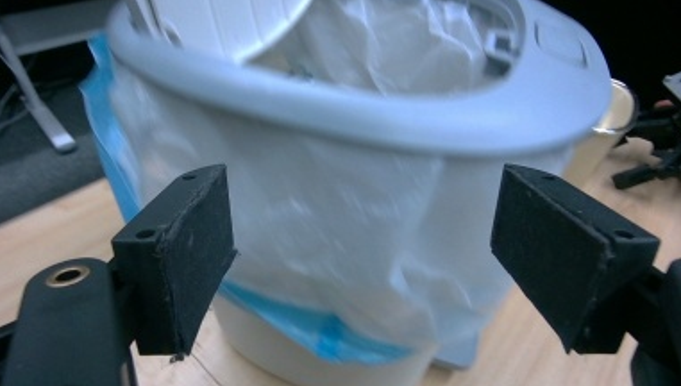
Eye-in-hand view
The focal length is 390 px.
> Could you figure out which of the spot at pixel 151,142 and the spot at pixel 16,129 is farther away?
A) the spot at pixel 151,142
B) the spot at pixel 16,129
B
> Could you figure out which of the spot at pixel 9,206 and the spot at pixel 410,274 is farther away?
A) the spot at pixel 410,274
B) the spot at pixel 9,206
B
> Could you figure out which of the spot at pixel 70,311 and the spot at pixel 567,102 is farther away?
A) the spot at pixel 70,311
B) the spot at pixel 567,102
B
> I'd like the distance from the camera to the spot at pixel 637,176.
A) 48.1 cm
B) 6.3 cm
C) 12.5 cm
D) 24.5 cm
A
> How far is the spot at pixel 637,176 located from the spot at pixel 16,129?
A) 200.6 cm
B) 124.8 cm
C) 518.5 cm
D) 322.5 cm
A
